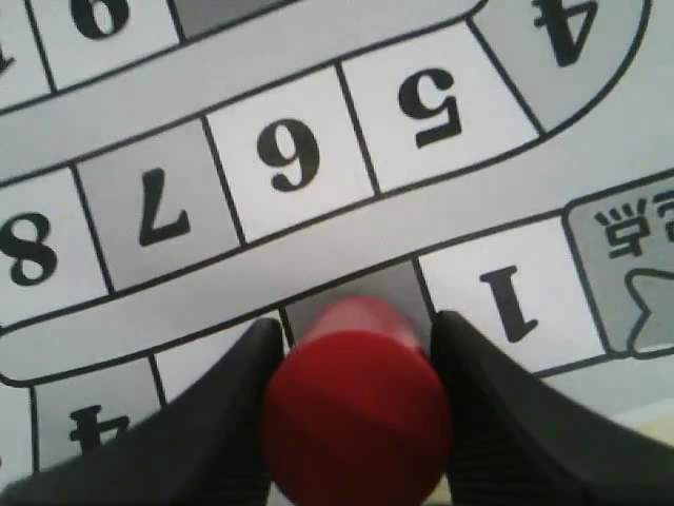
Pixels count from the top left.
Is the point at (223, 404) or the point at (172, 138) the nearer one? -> the point at (223, 404)
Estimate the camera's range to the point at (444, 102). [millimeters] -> 165 mm
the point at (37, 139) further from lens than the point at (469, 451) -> yes
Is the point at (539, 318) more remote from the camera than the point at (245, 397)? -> yes
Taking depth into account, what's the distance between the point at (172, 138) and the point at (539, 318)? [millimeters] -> 131 mm
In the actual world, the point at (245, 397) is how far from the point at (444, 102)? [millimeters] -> 117 mm
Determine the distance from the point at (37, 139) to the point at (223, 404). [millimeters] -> 138 mm
